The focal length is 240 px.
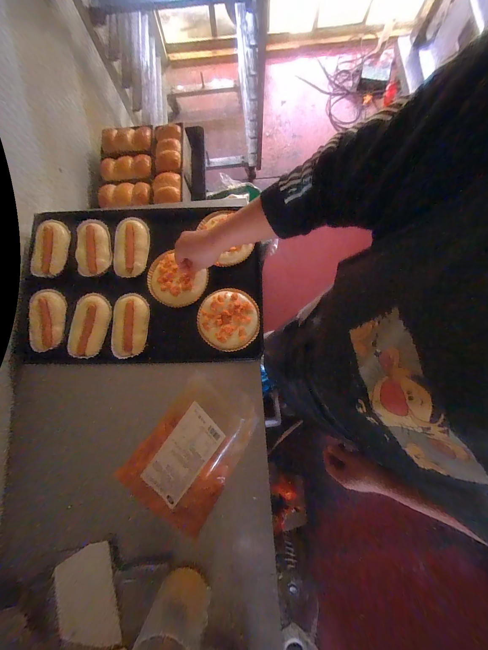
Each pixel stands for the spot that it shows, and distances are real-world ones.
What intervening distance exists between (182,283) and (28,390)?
0.464 meters

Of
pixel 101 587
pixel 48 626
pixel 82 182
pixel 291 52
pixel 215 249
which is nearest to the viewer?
pixel 215 249

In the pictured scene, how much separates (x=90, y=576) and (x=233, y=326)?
0.755 metres

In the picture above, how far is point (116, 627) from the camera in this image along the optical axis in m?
0.537

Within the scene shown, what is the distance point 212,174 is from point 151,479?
1.753 metres

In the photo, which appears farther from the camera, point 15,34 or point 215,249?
point 15,34

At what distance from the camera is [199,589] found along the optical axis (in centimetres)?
48.8

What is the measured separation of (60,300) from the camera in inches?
24.06

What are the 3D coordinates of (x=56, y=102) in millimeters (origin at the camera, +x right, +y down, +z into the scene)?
(-841, -1002, 1071)

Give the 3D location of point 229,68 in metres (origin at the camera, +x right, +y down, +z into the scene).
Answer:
(-0.120, -2.122, 1.967)

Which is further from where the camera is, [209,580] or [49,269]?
[49,269]

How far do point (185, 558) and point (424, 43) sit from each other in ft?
8.174

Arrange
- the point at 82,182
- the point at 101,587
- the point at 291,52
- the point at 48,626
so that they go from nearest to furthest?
the point at 48,626
the point at 101,587
the point at 82,182
the point at 291,52

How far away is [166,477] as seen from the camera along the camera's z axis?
49.4cm

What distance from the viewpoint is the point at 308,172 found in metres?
0.353

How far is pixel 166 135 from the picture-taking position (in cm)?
91.8

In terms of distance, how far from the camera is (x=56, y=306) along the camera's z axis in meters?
0.600

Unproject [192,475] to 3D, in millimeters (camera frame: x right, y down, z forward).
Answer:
(-102, 299, 472)

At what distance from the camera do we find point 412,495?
421mm

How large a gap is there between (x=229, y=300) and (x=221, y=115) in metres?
2.086

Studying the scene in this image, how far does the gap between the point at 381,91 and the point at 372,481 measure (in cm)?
239.8

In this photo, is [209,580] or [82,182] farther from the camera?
[82,182]

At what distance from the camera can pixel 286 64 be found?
6.029 ft
